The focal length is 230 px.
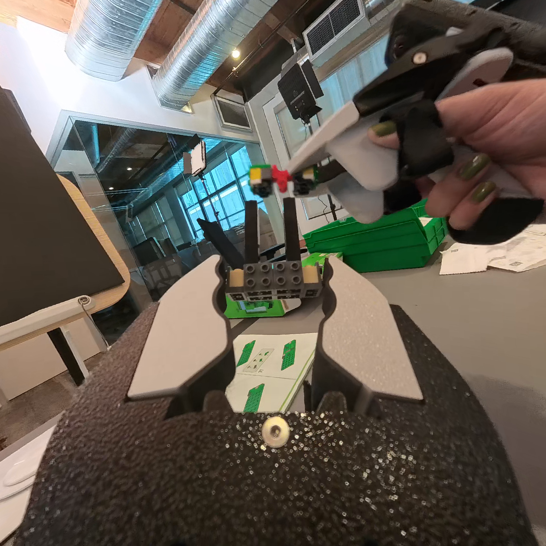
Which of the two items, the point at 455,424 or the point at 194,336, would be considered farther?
the point at 194,336

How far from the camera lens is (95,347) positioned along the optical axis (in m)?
3.068

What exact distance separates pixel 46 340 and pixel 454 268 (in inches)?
155.00

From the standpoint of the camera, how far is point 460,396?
0.198 ft

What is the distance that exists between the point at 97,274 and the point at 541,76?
478 millimetres

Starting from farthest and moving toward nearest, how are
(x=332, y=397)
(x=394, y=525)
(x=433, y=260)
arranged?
(x=433, y=260) > (x=332, y=397) > (x=394, y=525)

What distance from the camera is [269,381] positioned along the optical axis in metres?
0.282

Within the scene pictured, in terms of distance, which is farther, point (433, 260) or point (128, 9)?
point (128, 9)

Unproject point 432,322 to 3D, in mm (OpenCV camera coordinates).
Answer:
(204, 63, 293)

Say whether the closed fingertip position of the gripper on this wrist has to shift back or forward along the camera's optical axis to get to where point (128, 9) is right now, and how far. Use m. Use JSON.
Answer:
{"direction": "forward", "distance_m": 1.664}

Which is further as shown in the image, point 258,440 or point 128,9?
point 128,9

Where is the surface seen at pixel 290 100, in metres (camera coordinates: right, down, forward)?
(0.130, -1.260, 1.671)

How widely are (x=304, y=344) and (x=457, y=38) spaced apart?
0.319m

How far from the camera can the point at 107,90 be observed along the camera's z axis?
235.5 cm

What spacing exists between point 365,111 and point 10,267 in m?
0.406

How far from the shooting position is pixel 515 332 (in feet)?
0.765

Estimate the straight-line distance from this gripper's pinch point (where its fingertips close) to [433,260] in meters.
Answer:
0.490

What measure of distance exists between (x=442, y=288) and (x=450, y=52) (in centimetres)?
33.5

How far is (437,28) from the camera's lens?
0.164m

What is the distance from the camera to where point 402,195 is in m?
0.178

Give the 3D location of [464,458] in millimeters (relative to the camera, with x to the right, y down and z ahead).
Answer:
(41, 40, 49)

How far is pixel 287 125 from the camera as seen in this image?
4.166 meters

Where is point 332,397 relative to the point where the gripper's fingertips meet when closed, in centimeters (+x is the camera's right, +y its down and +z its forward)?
(1.5, 4.1, -8.5)

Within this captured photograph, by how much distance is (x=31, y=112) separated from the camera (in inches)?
93.31

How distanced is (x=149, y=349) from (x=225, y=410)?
0.107 feet

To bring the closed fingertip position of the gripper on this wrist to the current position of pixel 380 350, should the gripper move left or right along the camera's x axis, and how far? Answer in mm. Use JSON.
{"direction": "right", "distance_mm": 34}

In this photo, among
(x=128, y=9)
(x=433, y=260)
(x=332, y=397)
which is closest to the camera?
(x=332, y=397)
